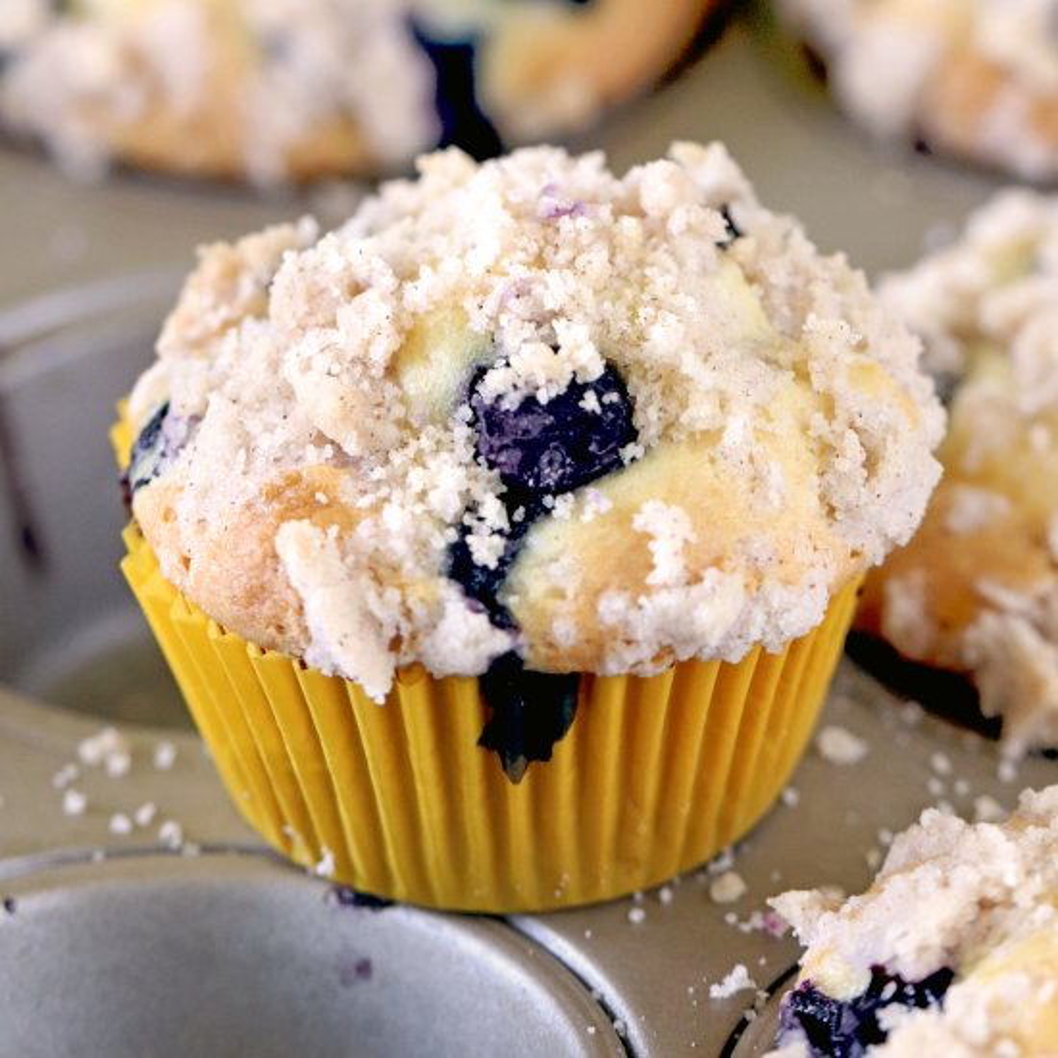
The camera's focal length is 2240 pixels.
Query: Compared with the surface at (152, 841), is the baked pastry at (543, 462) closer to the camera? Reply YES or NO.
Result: YES
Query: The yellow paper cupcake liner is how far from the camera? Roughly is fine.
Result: roughly 21 cm
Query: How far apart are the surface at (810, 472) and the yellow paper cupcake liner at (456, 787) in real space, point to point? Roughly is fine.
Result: roughly 5 cm
